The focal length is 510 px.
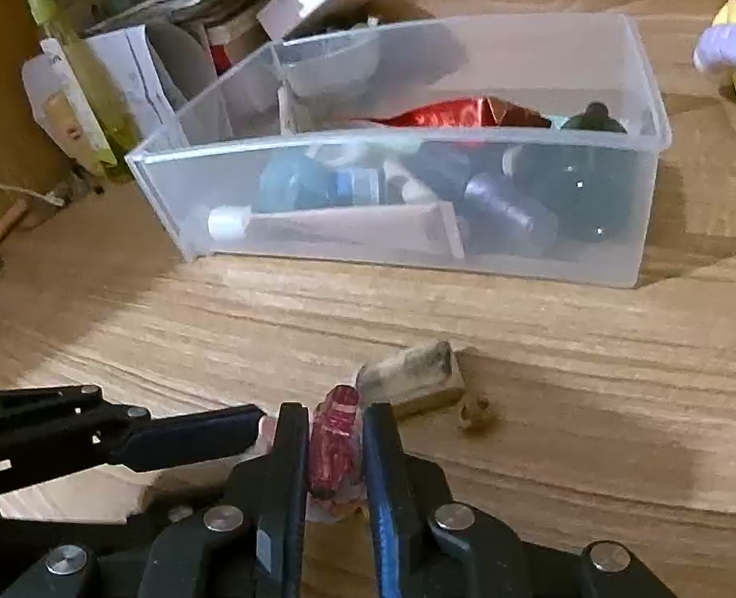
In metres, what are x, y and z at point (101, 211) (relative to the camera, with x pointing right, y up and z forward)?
(-0.235, 0.078, 0.399)

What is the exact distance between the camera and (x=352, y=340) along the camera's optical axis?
0.22m

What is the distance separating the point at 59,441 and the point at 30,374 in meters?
0.17

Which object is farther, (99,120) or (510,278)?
(99,120)

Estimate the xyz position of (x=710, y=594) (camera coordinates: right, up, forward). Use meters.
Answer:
(0.105, -0.088, 0.107)

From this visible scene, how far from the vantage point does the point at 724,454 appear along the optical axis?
0.447ft

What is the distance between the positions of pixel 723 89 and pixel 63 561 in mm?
445

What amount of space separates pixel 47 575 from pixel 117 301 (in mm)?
261

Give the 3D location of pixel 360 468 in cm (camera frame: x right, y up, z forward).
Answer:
(-0.1, -3.9, 11.4)

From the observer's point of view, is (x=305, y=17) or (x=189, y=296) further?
(x=305, y=17)

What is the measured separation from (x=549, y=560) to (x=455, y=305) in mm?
152

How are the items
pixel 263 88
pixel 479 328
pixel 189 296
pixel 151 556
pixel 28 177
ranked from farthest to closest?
pixel 28 177
pixel 263 88
pixel 189 296
pixel 479 328
pixel 151 556

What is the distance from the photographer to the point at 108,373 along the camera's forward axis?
0.24m

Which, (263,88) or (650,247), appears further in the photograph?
(263,88)

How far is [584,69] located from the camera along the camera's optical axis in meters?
0.27

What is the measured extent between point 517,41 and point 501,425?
23.5 cm

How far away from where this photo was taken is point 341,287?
0.808 feet

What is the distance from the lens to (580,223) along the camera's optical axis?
0.18m

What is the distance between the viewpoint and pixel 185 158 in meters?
0.23

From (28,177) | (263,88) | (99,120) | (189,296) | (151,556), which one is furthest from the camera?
(28,177)

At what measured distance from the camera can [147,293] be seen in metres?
0.29

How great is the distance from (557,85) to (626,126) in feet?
0.17

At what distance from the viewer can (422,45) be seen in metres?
0.30
